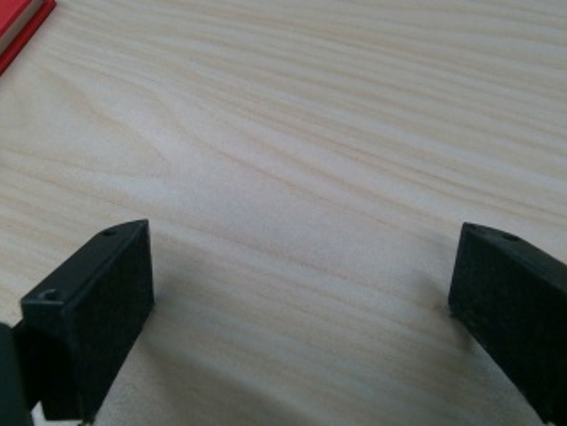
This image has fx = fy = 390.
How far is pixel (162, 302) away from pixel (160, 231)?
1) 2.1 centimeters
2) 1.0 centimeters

1

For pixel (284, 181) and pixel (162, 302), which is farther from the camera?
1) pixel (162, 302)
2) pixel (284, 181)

2

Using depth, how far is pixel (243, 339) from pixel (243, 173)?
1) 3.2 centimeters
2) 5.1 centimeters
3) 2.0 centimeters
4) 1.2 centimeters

2

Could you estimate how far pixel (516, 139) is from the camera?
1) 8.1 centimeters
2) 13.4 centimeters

2

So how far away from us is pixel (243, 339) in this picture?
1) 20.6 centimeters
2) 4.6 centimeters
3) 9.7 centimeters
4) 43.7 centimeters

3

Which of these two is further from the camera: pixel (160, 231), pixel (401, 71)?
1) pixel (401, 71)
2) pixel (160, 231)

1

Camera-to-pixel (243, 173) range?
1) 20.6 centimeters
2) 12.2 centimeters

2

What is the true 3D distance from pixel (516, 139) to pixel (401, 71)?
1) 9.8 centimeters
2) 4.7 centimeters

2

